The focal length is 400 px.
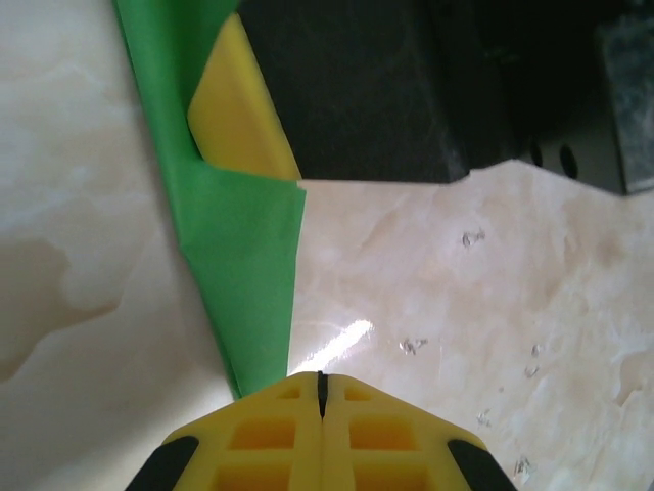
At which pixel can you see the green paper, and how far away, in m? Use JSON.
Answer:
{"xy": [246, 266], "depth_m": 0.121}

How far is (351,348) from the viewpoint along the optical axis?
0.141m

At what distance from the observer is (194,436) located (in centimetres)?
6.3

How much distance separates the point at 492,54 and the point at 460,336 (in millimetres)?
127

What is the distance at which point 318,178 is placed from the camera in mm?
86

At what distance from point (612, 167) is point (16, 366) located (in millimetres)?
125

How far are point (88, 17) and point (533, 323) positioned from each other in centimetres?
21.0

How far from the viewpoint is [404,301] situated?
0.503ft

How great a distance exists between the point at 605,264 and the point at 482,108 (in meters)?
0.211

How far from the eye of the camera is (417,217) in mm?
157

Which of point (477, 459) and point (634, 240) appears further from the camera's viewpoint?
point (634, 240)

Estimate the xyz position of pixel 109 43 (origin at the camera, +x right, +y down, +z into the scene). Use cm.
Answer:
(-5.5, -5.4, 10.5)

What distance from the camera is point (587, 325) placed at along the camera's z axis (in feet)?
0.715

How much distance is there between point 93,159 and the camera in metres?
0.102

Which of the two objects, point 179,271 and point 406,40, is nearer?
point 406,40

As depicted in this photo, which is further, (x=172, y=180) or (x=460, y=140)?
(x=172, y=180)

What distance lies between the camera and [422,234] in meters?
0.158

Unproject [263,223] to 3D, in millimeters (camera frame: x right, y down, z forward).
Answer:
(-18, -8, 124)
